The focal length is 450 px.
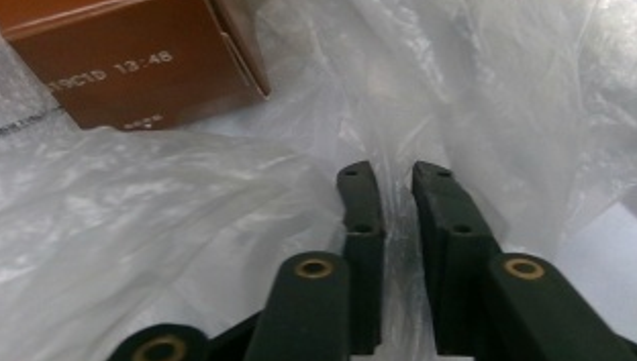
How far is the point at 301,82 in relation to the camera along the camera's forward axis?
123mm

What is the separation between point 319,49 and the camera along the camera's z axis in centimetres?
12.4

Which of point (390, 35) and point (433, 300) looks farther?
point (390, 35)

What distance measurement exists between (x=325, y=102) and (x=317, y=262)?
59 mm

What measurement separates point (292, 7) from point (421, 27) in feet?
0.117

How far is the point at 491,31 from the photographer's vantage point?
112 mm

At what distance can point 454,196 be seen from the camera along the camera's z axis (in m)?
0.086

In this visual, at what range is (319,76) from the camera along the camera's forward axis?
12.3cm

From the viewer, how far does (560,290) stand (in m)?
0.062

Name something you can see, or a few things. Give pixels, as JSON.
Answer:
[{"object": "box", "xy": [115, 31]}]

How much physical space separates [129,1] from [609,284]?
0.133 metres

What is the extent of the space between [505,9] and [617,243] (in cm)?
6.8

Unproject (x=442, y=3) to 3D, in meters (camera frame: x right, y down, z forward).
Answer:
(0.033, -0.048, 0.116)

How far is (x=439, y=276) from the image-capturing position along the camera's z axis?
0.252 ft

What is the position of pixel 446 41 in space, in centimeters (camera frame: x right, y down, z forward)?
(3.4, -3.7, 11.7)

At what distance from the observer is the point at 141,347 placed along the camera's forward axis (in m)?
0.058

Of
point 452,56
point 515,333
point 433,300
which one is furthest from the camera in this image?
point 452,56

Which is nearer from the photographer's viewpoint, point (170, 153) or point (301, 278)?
point (301, 278)
